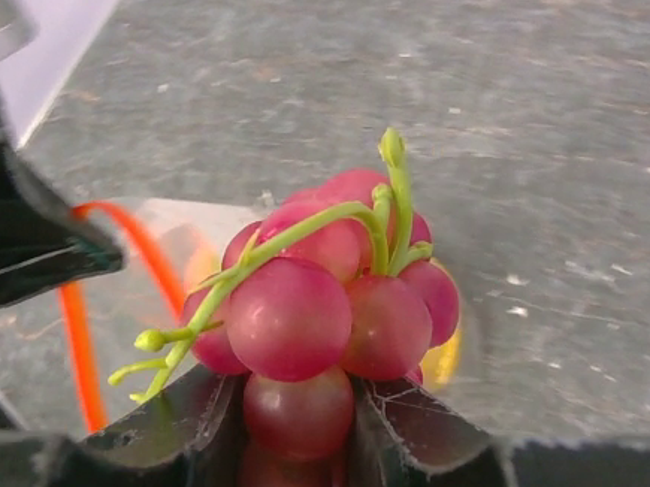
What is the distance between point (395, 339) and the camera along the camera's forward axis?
105mm

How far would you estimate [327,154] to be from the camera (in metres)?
0.545

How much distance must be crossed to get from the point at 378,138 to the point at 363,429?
1.511ft

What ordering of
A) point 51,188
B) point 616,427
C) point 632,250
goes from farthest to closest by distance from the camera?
point 632,250 → point 616,427 → point 51,188

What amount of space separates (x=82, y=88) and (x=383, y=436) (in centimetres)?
73.0

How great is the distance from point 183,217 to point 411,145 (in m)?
0.237

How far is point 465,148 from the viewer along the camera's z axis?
0.497 m

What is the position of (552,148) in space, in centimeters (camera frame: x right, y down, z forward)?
(18.0, -7.5, 47.0)

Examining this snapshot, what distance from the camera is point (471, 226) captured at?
47.4 cm

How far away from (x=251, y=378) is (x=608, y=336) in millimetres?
376

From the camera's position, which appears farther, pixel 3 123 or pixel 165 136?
pixel 165 136

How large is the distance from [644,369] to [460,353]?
0.123 meters

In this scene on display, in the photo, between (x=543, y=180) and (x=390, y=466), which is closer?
(x=390, y=466)

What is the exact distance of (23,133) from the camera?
2.366ft

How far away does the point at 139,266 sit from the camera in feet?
1.925

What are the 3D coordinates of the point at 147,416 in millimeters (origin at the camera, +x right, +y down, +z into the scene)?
(-26, 25, 83)

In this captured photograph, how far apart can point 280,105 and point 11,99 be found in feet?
1.273

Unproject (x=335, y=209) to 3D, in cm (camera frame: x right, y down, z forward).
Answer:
(0.2, -0.6, 11.2)

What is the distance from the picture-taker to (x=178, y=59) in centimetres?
65.8

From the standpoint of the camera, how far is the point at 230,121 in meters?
0.600

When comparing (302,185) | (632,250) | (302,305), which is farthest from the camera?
(302,185)

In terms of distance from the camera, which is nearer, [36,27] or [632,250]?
[632,250]

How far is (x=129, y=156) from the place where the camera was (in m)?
0.639
